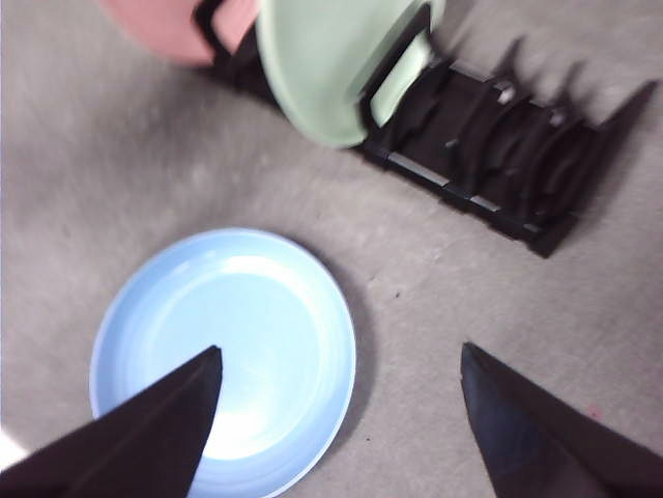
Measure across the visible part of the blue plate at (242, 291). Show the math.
Physical size ≈ 19.5 cm
Opposite edges: (132, 276), (329, 442)
Apparent size = √((329 - 132)² + (442 - 276)²) = 258 px
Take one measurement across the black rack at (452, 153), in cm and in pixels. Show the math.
Physical size ≈ 17.3 cm
Opposite edges: (387, 53), (603, 172)
Apparent size = √((603 - 387)² + (172 - 53)²) = 247 px
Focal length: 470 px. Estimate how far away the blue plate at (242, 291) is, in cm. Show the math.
Distance = focal length × physical size / apparent size = 470 × 19.5 / 258 = 35.5 cm
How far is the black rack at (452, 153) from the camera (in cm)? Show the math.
Distance = focal length × physical size / apparent size = 470 × 17.3 / 247 = 32.9 cm
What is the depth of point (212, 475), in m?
0.332
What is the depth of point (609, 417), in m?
0.323
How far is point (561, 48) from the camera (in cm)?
42.2
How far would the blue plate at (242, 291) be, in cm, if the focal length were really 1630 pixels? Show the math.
Distance = focal length × physical size / apparent size = 1630 × 19.5 / 258 = 123.2 cm
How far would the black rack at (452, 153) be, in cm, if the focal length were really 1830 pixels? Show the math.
Distance = focal length × physical size / apparent size = 1830 × 17.3 / 247 = 128.2 cm
